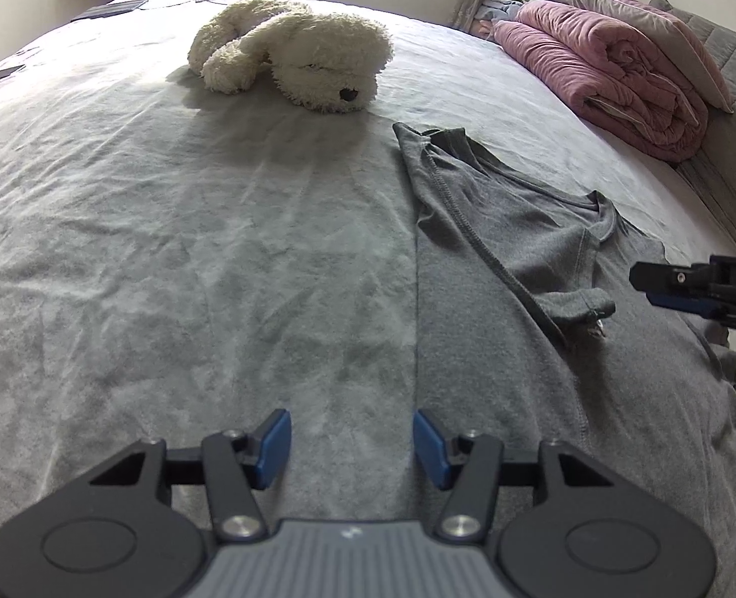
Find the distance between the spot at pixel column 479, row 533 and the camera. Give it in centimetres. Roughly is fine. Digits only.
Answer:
6
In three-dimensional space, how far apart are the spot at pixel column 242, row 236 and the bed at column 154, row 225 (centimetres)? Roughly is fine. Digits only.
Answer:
6
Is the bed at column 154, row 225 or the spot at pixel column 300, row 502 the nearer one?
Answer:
spot at pixel column 300, row 502
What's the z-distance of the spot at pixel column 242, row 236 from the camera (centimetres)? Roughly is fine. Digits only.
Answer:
22
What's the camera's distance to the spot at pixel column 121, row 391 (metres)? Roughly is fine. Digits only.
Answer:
0.14
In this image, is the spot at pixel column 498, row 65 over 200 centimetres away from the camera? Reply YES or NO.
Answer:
NO
